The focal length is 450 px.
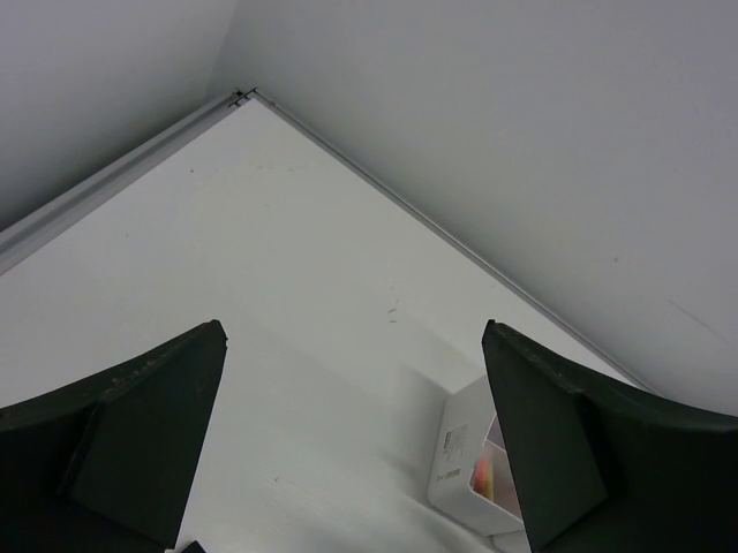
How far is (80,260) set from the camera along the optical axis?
435 mm

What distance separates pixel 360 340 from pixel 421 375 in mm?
93

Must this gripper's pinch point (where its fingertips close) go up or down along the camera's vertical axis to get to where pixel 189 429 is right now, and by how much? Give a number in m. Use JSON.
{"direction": "down", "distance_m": 0.022}

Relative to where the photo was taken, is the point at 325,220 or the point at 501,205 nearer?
the point at 325,220

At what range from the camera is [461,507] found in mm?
466

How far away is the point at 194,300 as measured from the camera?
0.474m

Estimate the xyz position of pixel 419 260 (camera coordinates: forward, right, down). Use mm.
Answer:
(705, 71, -25)

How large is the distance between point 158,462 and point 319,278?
48.0 centimetres

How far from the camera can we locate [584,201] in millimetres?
759

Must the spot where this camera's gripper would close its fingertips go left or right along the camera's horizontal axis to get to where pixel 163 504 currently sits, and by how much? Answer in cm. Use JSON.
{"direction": "left", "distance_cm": 4.3}

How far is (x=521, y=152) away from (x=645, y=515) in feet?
2.440

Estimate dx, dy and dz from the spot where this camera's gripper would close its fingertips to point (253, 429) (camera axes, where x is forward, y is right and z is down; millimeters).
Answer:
(282, -109, 127)

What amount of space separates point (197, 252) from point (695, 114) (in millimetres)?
694

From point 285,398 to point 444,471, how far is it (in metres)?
0.190

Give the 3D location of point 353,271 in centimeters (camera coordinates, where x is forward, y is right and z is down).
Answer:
(61.9, -2.7, -0.8)

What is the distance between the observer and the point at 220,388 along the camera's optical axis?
436mm

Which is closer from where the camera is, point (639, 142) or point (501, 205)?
point (639, 142)

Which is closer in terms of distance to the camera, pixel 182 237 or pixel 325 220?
pixel 182 237

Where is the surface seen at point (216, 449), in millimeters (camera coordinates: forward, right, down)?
(403, -141, 155)

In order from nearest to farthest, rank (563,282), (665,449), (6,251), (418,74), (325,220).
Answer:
(665,449) < (6,251) < (325,220) < (418,74) < (563,282)

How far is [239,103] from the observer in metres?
0.736

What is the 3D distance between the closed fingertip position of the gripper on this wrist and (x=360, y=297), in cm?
44.9

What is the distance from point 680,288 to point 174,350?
3.004 feet

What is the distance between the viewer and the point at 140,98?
64.9 centimetres

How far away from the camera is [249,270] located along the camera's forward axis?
53.1 cm

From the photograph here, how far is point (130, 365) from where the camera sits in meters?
0.104

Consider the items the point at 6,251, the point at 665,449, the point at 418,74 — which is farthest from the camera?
the point at 418,74
